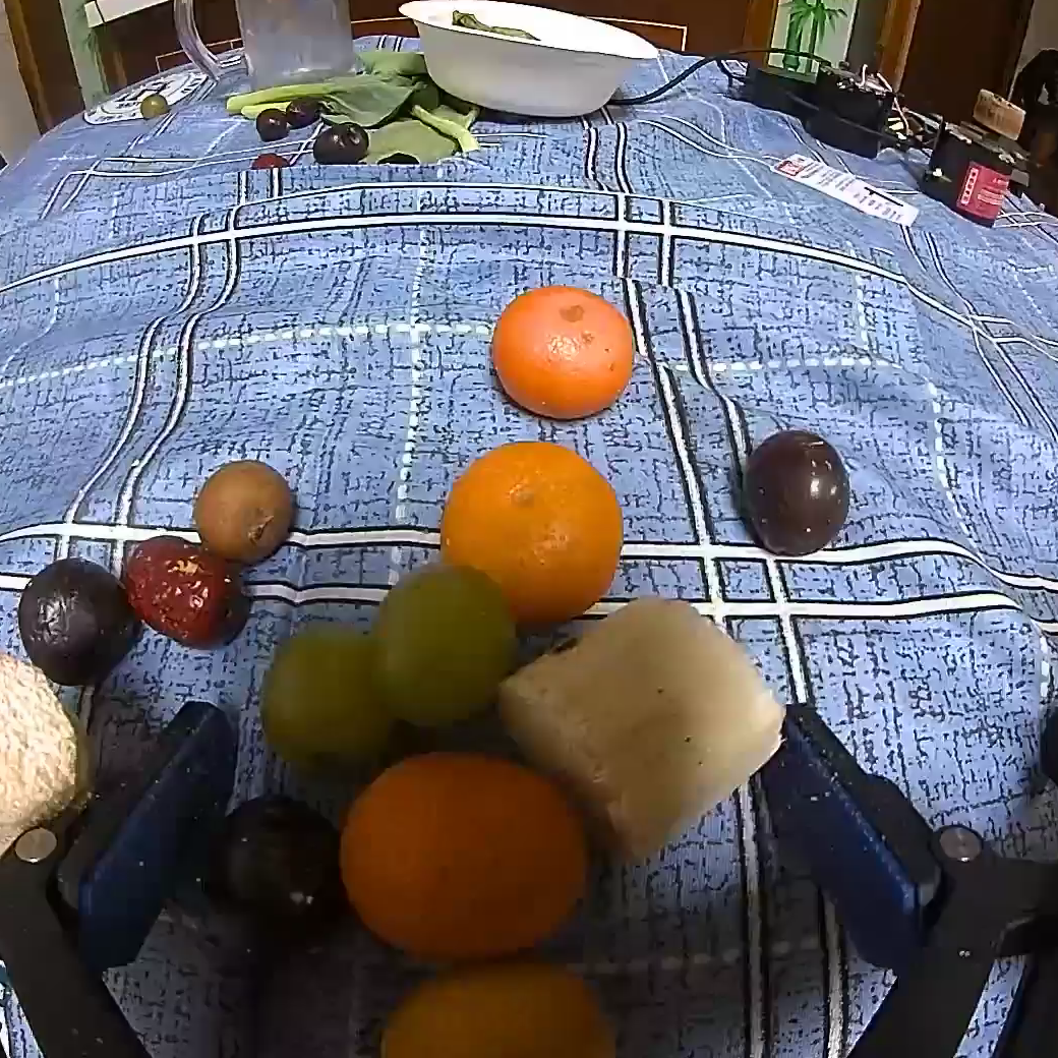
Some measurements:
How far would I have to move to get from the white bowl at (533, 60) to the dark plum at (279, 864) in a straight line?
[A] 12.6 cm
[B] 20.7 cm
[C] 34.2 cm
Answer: C
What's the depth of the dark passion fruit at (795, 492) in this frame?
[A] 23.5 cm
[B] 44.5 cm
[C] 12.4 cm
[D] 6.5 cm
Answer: C
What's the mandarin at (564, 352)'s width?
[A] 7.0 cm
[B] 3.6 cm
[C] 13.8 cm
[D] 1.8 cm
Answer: B
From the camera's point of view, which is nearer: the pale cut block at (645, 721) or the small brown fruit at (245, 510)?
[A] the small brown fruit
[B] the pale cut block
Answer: B
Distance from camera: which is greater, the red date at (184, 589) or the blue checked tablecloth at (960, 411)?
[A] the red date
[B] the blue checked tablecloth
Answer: B
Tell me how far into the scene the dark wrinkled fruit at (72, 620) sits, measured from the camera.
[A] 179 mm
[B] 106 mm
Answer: B
